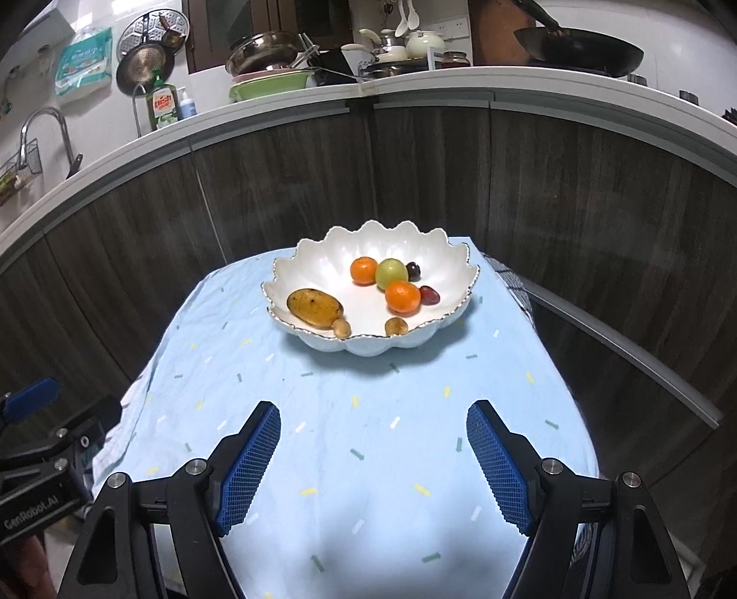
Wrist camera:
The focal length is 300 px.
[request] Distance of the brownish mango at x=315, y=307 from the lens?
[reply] ~37.1 cm
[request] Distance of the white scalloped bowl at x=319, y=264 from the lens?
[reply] ~48.8 cm
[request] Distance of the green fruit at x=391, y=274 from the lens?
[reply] ~42.5 cm
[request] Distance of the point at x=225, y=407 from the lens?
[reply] ~31.1 cm
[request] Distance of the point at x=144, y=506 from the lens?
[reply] ~5.1 cm
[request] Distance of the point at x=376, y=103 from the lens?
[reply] ~64.8 cm
